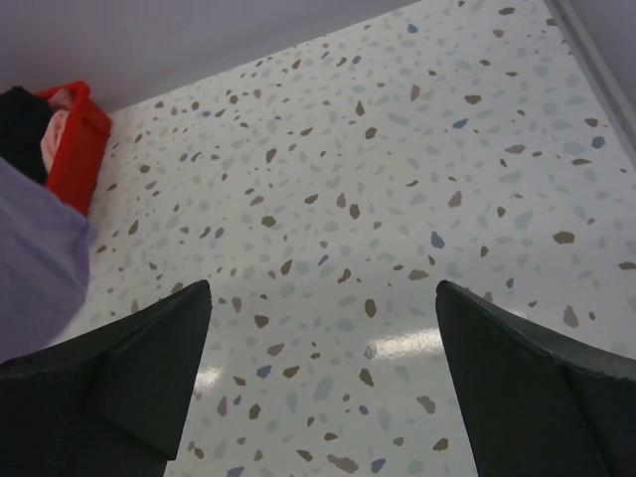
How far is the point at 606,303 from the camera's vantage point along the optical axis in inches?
13.94

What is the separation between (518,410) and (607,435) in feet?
0.09

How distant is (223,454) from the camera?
40.6 centimetres

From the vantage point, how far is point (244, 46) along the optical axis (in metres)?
0.63

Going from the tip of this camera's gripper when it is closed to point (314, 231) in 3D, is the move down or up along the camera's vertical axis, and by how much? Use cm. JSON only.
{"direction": "up", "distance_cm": 3.4}

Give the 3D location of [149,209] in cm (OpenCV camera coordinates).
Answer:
(-25.8, -5.2, 57.0)

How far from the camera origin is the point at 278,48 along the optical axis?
620 mm

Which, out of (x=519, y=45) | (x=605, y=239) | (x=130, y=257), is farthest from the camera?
(x=130, y=257)

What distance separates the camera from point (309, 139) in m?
0.53

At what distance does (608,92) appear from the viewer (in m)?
0.43

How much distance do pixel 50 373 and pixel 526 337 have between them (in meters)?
0.10

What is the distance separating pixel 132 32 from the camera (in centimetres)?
59.2

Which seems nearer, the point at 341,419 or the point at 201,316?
the point at 201,316

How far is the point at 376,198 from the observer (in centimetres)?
46.6

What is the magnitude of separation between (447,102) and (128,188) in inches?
18.89

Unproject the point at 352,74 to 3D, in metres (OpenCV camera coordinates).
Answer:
(0.037, -0.241, 0.551)

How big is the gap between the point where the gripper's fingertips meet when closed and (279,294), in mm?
314

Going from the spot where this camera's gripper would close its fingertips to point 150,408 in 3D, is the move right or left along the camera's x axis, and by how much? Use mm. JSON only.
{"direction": "left", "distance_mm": 43}

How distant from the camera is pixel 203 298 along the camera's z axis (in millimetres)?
140

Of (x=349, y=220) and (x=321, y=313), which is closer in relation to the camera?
(x=321, y=313)

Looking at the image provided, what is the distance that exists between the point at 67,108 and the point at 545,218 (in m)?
0.69

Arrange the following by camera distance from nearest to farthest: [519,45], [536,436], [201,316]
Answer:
[536,436]
[201,316]
[519,45]

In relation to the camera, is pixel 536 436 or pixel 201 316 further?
pixel 201 316

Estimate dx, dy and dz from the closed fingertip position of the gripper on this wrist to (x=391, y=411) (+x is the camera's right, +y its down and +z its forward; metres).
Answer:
(0.064, 0.143, 0.225)

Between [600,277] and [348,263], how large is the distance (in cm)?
24.7

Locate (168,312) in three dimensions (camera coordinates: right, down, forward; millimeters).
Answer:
(-45, 19, 110)
